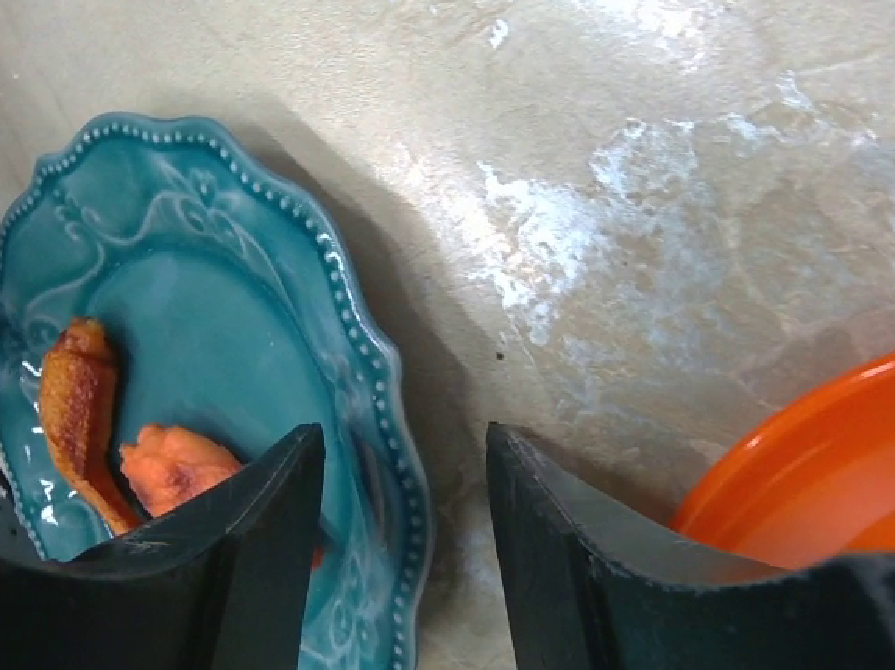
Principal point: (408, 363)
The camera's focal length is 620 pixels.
- Locate the fried chicken wing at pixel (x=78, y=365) relative to the gripper fingertips. Express the answer as x, y, z in cm on the camera axes x forward, y right, z up.
= 4.6, -10.4, 1.7
